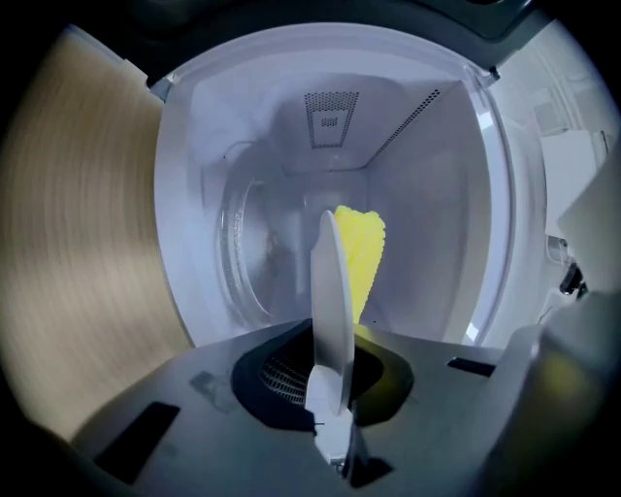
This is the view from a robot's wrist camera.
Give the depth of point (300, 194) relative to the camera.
28.7 centimetres.
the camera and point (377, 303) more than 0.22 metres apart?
Yes.
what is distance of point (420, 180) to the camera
14.8 centimetres.
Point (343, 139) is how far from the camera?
19.1 centimetres.
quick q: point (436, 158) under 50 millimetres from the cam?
No.
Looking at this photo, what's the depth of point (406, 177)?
17.1 centimetres.
